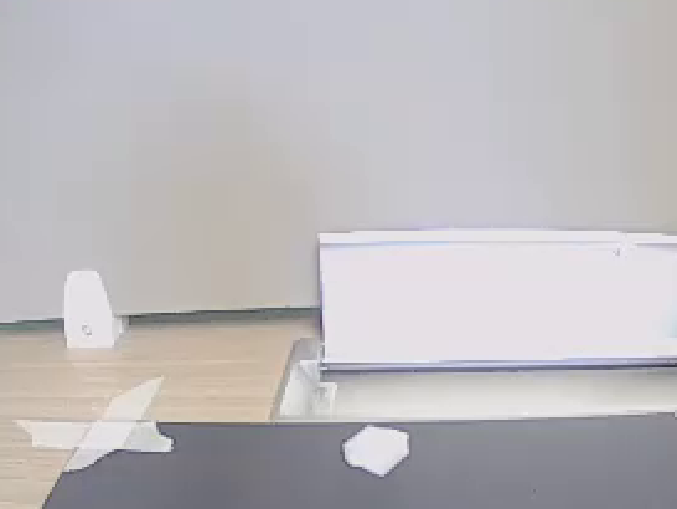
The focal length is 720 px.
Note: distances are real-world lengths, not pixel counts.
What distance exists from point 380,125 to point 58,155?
24.4 cm

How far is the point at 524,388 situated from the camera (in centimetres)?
44.8

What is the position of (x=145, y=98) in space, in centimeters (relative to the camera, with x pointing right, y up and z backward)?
(-14.0, 11.6, -46.0)

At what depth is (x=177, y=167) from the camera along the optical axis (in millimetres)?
474

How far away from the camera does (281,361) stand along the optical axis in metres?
0.46

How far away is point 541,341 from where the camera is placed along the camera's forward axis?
471 mm

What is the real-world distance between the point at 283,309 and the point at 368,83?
6.78 inches

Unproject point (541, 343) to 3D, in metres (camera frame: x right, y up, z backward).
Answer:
(0.139, -0.060, -0.471)

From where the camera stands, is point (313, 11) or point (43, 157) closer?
point (313, 11)

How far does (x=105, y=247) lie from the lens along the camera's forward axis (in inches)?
19.65

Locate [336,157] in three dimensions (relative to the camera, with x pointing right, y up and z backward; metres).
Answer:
(-0.003, 0.065, -0.464)

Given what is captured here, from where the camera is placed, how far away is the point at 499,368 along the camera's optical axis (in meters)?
0.47

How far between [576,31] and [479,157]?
11.5 cm

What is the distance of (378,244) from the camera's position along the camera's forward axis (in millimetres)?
468

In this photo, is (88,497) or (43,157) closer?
(88,497)

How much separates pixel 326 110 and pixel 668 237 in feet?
0.82

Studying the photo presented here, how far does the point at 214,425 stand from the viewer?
0.39 meters

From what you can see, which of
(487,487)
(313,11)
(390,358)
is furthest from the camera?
(390,358)

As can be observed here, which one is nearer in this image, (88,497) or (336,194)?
(88,497)

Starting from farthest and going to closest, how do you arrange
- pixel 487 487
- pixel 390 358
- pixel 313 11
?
pixel 390 358
pixel 313 11
pixel 487 487

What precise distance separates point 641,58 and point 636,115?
44mm

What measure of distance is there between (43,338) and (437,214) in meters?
0.34

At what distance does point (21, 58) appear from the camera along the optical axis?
45.2cm
